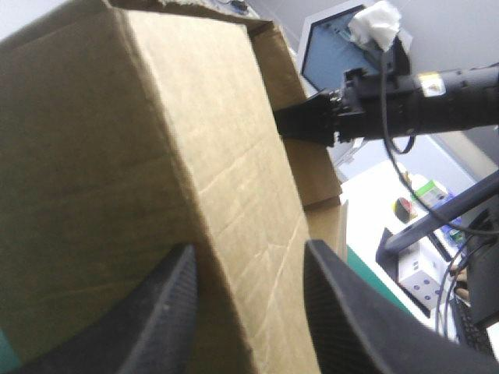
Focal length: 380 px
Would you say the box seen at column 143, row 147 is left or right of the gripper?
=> Left.
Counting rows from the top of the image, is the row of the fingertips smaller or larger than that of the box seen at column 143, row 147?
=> Larger.
